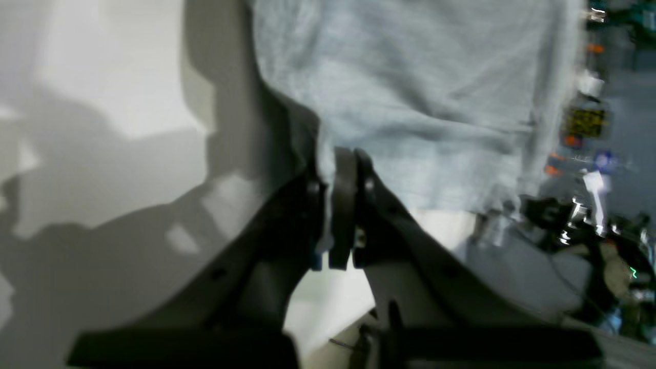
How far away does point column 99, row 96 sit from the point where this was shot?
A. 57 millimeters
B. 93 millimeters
B

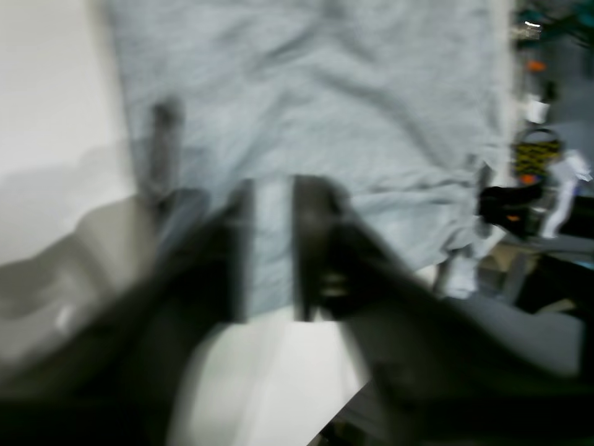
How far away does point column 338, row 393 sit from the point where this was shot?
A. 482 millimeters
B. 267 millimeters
B

